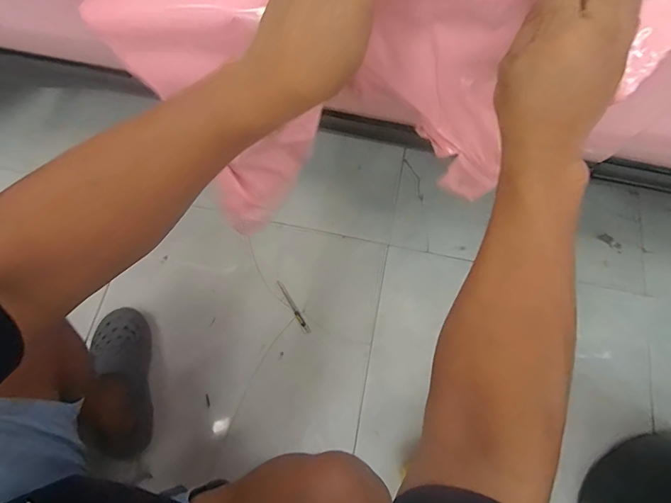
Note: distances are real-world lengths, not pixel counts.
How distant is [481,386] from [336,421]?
22.35 inches

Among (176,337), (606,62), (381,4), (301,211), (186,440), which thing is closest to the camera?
(606,62)

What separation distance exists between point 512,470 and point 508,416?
3.1 centimetres

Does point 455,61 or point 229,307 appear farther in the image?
point 229,307

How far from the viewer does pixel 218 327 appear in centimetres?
86.2

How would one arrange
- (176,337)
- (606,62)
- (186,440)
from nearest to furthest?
(606,62), (186,440), (176,337)

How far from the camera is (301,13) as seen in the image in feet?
0.885

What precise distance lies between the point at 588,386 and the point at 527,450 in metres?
0.777

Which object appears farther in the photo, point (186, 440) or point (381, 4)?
point (186, 440)

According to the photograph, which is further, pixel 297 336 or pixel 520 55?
pixel 297 336

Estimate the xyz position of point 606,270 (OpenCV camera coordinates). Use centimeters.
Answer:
(64.2, 4.5, 94.3)

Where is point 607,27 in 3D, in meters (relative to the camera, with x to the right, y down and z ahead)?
(0.173, -0.142, 0.252)

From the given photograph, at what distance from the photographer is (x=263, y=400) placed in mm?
807

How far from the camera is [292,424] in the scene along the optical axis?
0.778 metres

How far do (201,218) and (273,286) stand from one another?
0.233 metres

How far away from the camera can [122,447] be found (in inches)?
29.34

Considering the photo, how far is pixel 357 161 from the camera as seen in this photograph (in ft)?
3.186

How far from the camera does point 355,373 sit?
0.821 meters

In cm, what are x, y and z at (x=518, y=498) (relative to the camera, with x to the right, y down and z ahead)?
(11.2, 15.1, 24.2)

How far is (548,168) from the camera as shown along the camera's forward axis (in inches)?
10.92

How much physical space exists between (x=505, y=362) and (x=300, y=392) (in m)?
0.606

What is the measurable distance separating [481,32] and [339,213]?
634 mm

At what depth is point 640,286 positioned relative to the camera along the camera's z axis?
3.015 ft
